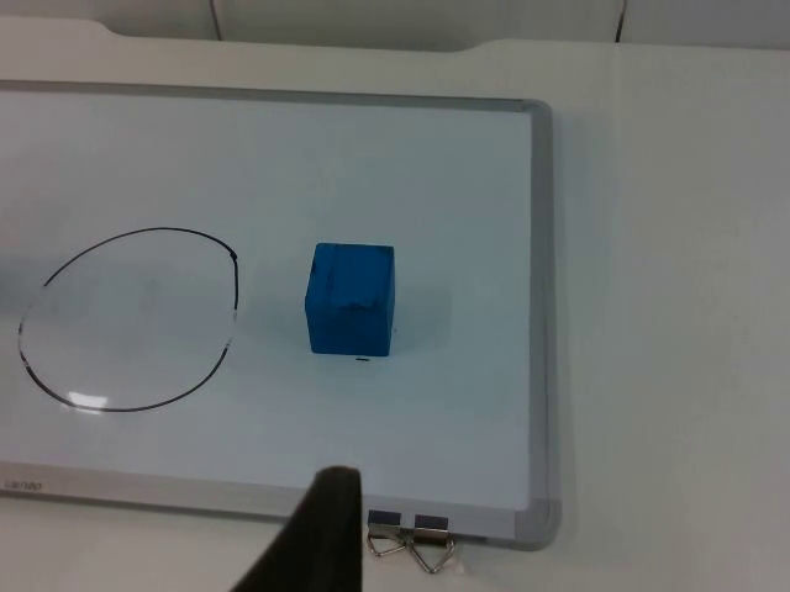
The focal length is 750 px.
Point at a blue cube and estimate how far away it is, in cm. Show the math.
Location: (349, 301)
Endpoints: (346, 355), (353, 244)
Size in pixels = sqrt((353 - 346)^2 + (355 - 244)^2) = 111 px
True size ≈ 7.0 cm
Depth = focal length * true size / size in pixels = 750 * 7.0 / 111 = 47.3 cm
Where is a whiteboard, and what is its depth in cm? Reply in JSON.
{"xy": [166, 216], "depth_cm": 57.1}
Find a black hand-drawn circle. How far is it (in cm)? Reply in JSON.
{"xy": [42, 385], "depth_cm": 47.4}
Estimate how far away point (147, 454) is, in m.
0.439
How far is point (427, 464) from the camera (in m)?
0.428
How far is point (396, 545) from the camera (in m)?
0.401
